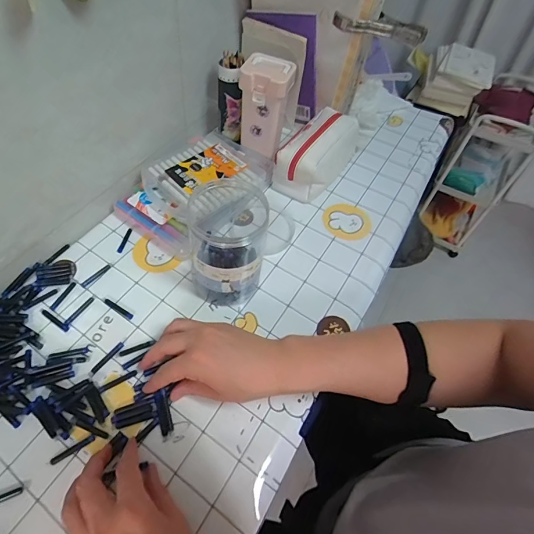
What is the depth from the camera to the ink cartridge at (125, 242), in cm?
58.1
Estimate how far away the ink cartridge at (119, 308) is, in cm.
50.6
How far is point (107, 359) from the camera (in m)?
0.46
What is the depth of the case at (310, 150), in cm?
66.7
